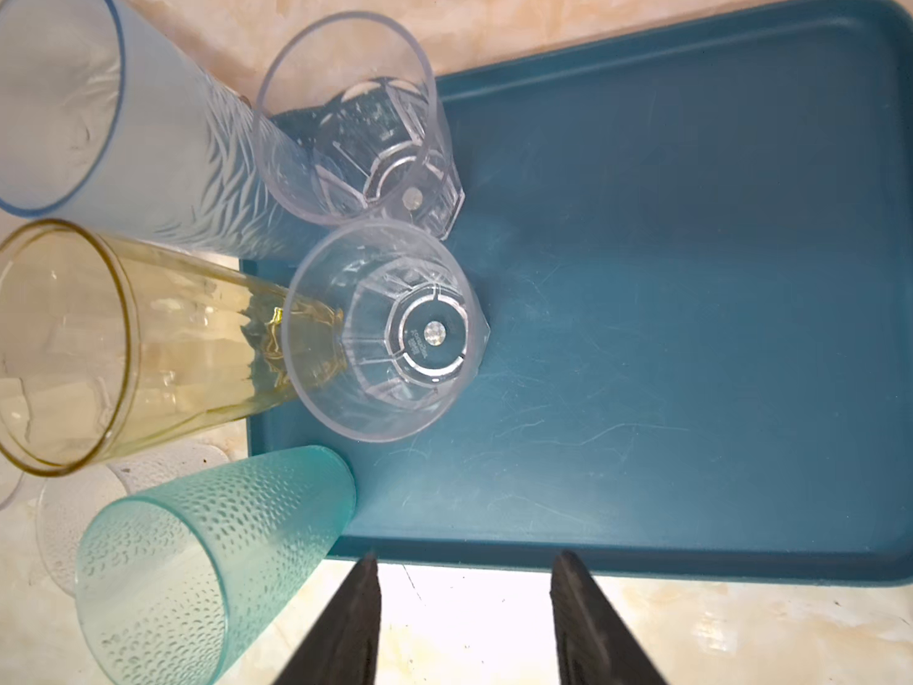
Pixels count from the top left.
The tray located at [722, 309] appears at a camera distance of 22.4 cm.
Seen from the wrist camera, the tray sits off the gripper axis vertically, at 0.4 cm up.
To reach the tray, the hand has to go right.
